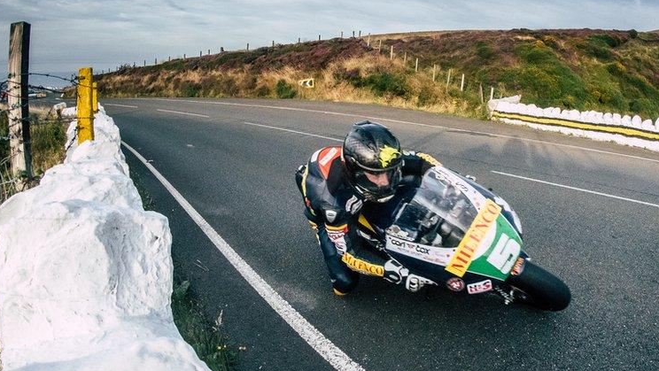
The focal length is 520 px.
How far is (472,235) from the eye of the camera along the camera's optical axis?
3940mm

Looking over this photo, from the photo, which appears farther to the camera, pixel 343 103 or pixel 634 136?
pixel 343 103

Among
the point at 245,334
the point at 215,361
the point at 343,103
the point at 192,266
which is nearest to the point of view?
the point at 215,361

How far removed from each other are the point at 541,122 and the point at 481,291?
1199 cm

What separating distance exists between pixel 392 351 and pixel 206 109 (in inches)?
712

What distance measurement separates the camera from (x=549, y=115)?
14.4m

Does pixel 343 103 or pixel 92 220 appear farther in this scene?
pixel 343 103

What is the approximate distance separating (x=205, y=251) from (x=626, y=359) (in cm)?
426

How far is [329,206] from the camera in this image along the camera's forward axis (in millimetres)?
4532

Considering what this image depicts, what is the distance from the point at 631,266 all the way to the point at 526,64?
26.7 m

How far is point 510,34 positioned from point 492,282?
124 feet

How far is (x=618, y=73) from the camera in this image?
103 feet

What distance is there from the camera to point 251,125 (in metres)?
15.2

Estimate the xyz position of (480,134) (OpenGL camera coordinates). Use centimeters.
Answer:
(384, 130, -1314)

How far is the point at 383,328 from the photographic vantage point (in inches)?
168

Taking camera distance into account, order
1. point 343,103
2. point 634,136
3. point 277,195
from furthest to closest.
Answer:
point 343,103 > point 634,136 > point 277,195

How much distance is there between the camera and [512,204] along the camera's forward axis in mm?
7215

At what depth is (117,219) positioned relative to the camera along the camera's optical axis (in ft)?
9.11

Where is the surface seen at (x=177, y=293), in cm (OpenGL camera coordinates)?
(-136, -97, -465)

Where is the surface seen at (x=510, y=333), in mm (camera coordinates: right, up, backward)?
(1446, -1181, -4090)

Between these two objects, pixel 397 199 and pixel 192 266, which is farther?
pixel 192 266

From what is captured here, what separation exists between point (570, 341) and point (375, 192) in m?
1.92

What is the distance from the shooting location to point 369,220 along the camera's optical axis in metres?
4.83
